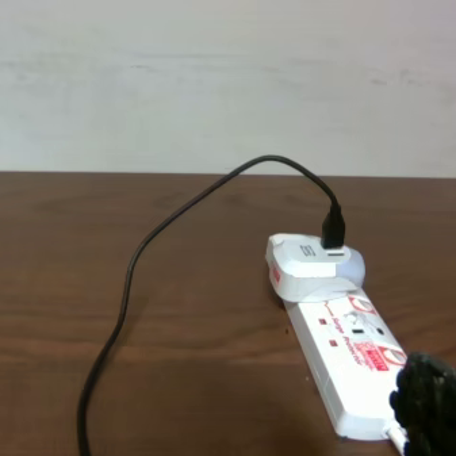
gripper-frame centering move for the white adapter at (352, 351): Right by 0.126 m / down by 0.121 m.
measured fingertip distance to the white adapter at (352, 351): 0.243 m.
